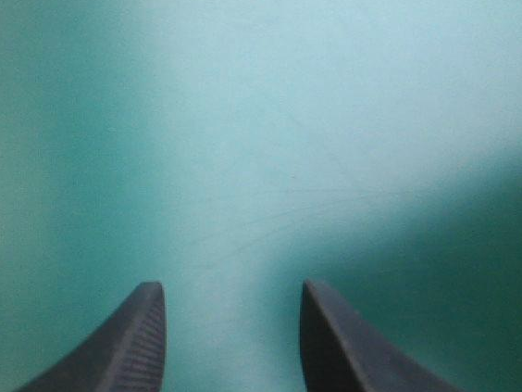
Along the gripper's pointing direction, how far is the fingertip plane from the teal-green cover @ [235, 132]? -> Approx. 9.8 inches.
